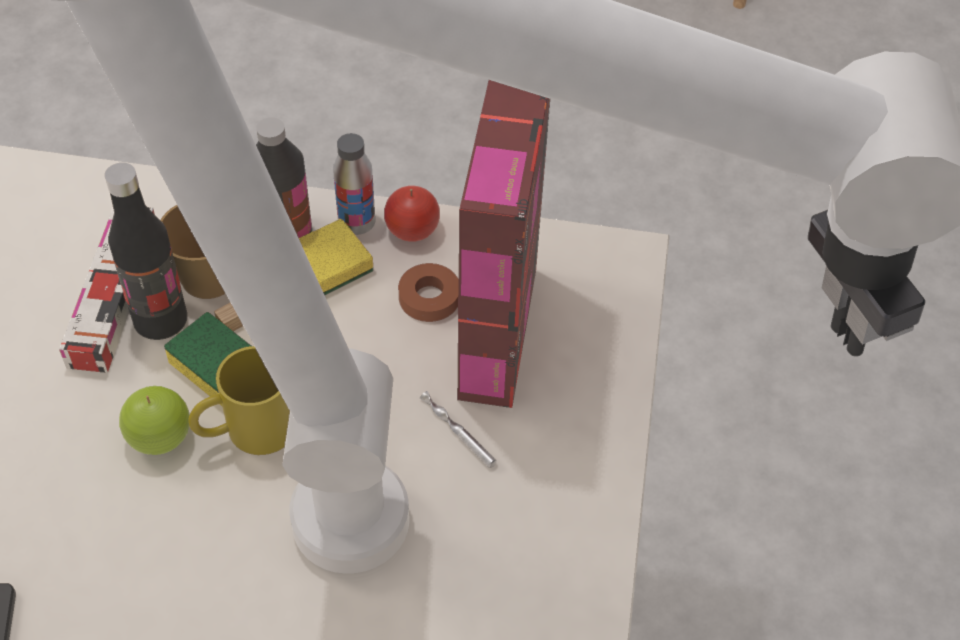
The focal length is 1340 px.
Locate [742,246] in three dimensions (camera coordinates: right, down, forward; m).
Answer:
(0.494, -0.138, 2.531)

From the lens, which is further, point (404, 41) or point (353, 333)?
point (353, 333)

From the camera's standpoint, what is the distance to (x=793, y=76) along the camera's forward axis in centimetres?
84.3

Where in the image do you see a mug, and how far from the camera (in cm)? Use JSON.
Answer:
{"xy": [246, 419], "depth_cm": 133.2}

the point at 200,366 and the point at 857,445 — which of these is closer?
the point at 200,366

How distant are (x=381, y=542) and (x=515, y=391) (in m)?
0.243

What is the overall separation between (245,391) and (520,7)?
0.716 meters

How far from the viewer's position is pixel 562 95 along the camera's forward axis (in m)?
0.827

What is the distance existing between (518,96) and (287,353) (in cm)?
37.6

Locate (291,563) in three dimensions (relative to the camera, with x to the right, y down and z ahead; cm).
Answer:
(-18.4, 23.7, 131.1)

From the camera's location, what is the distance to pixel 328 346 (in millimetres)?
1077

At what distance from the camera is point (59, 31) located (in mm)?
2860

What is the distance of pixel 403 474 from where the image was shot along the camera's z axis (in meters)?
1.374

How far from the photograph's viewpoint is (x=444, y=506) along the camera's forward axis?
1353mm

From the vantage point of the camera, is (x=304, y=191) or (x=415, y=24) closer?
(x=415, y=24)

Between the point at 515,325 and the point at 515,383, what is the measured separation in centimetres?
12.5

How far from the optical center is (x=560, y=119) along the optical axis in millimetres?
2729

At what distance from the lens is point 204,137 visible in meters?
0.878
